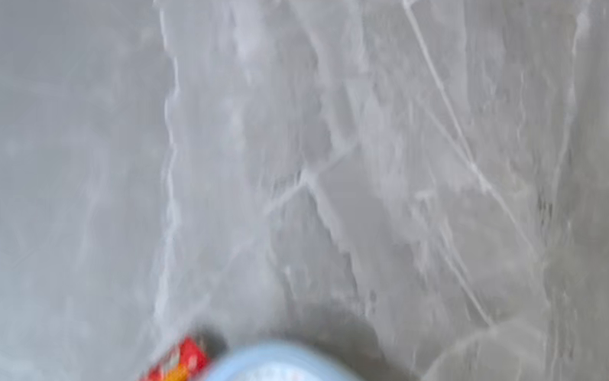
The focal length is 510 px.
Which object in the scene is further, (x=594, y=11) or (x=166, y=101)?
(x=594, y=11)

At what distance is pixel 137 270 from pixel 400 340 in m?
0.107

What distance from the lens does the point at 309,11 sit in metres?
0.242

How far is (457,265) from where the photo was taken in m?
0.226

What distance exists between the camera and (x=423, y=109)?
9.42 inches

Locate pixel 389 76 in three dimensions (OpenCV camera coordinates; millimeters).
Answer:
(41, -49, 240)

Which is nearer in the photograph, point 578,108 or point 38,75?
point 38,75

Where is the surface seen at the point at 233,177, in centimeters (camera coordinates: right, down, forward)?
(-2.6, -0.4, 22.5)

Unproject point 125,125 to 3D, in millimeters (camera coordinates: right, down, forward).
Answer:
(-65, -22, 225)

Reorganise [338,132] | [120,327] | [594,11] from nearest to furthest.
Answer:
[120,327], [338,132], [594,11]

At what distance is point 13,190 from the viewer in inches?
8.53

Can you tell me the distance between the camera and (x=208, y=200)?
0.729 feet

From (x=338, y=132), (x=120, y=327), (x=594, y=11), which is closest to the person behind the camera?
(x=120, y=327)

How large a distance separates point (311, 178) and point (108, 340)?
9.5cm

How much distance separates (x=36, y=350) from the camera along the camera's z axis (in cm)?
20.7

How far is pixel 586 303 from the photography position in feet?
0.750

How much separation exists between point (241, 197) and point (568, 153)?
0.161 metres

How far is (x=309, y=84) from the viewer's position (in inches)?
9.28

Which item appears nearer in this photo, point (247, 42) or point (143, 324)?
point (143, 324)

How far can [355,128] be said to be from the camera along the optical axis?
23.4 centimetres

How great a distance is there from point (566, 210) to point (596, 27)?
0.098 meters

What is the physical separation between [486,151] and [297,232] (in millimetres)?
97

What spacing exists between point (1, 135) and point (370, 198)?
0.138 metres
